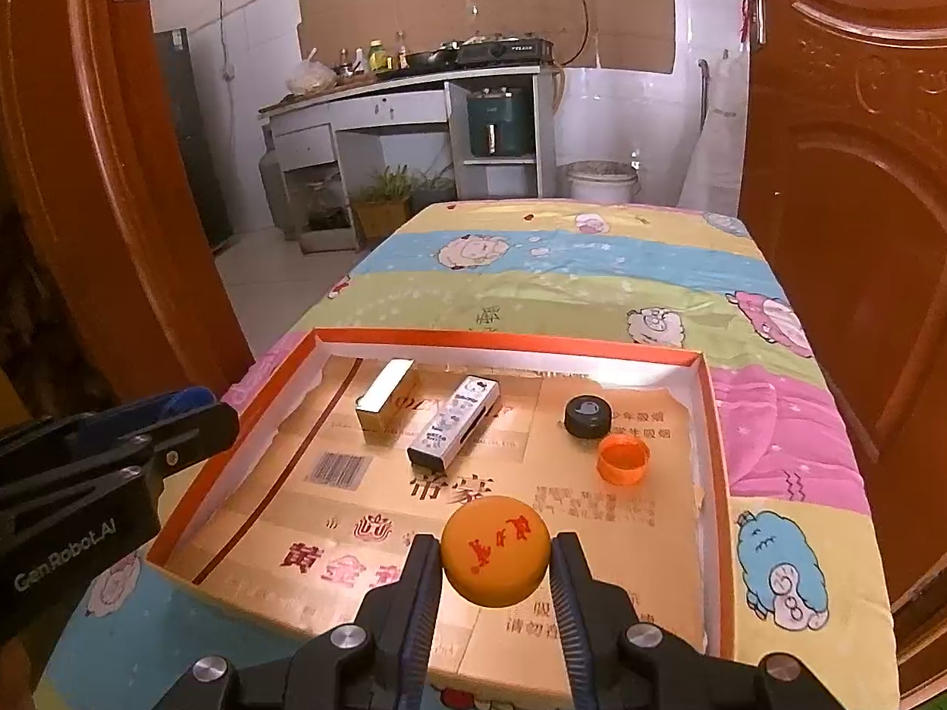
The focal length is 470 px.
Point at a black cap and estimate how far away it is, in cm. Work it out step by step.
Pixel: (587, 415)
Edges: (563, 417), (611, 417)
Size in the image = 611 - 563 = 48 px
True size ~ 3.0 cm
Depth = focal length * true size / size in the image = 470 * 3.0 / 48 = 29.4 cm
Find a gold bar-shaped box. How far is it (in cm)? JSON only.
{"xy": [384, 402], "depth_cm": 30.0}
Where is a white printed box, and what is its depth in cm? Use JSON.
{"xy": [453, 419], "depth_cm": 28.8}
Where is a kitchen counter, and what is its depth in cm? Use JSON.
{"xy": [388, 103], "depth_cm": 140.8}
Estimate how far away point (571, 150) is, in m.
1.818
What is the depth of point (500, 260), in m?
0.491
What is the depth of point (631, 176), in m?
1.576
